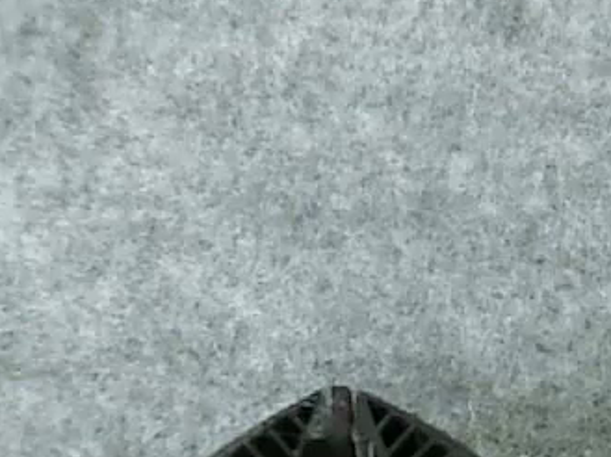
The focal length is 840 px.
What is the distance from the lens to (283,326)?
0.462 ft

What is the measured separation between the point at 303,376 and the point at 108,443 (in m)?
0.034

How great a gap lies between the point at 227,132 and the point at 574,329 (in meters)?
0.067

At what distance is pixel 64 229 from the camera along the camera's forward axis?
15.0 centimetres

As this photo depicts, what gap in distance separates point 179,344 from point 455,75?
2.57 inches

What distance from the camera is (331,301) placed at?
0.461ft

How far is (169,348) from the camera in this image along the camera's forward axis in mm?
143

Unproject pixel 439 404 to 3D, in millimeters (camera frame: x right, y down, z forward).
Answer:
(22, 29, 135)

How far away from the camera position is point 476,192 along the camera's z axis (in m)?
0.140

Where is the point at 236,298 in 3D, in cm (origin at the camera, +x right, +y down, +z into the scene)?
(-1.1, 1.2, 14.3)

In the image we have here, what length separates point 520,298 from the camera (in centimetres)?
13.6

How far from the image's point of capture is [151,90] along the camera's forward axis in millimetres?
151

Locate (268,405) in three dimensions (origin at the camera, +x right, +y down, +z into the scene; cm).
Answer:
(-0.6, 2.9, 13.9)

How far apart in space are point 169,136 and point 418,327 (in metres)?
0.054

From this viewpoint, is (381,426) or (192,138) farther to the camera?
(192,138)

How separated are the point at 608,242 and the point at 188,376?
0.239ft

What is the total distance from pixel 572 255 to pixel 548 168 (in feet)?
0.050

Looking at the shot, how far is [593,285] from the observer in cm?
13.4

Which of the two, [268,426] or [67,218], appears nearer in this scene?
[268,426]

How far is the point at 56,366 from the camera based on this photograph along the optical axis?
0.146m
